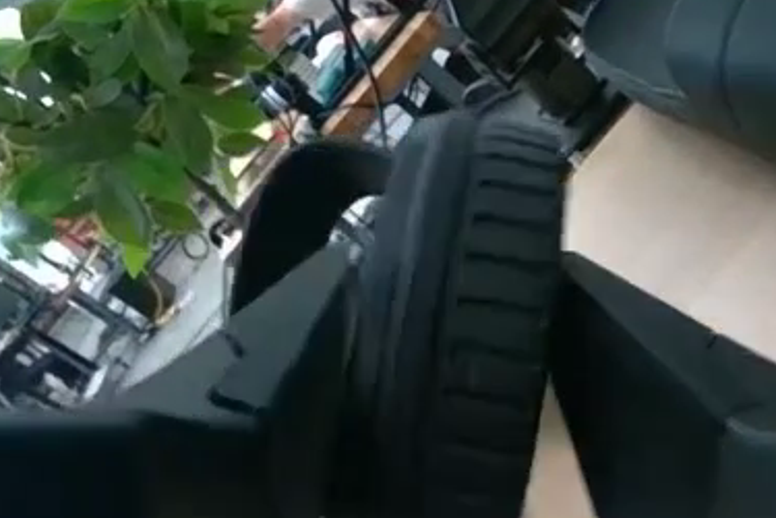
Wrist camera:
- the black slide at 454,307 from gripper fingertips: 31 millimeters
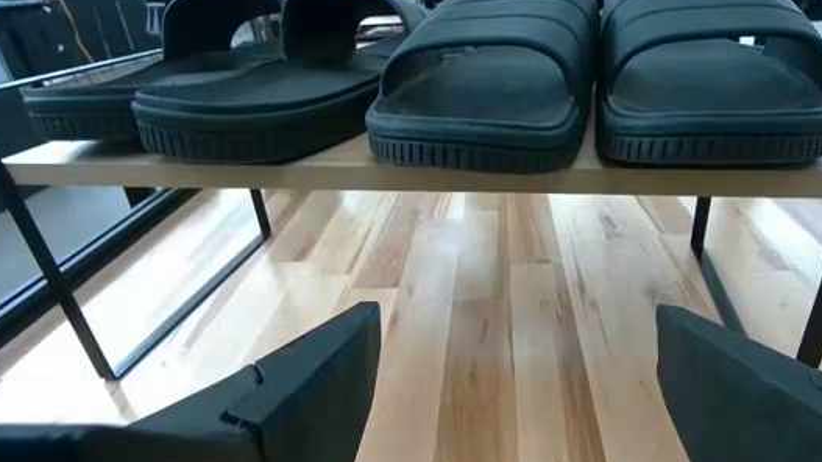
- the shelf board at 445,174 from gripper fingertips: 118 millimeters
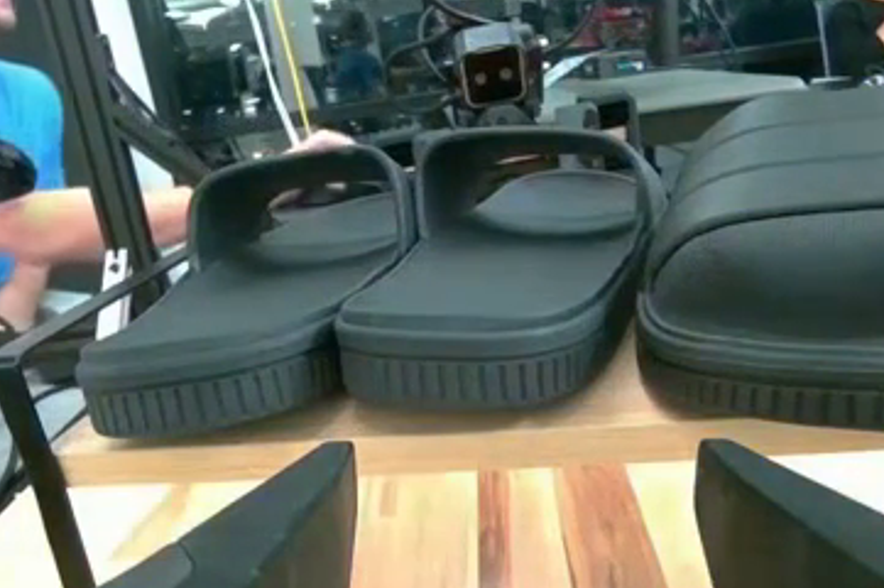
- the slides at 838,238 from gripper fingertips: 176 millimeters
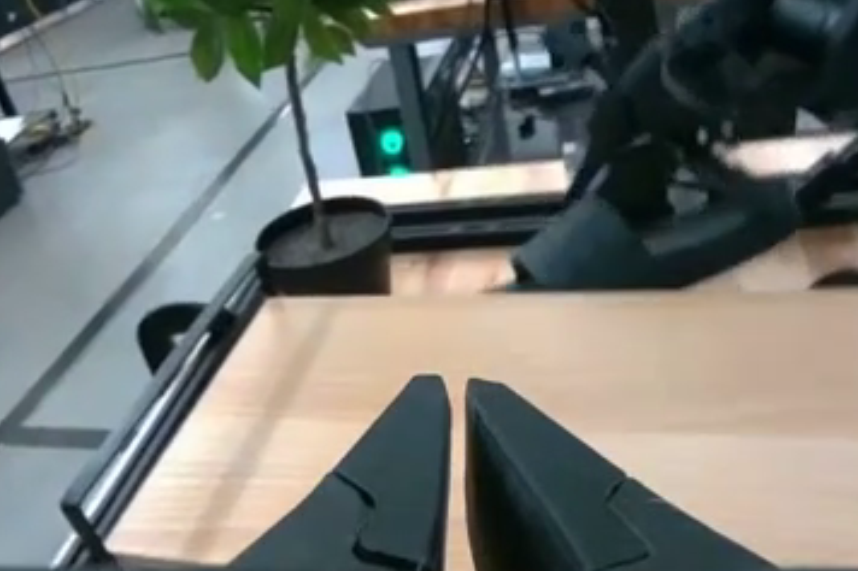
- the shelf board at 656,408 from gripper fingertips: 271 millimeters
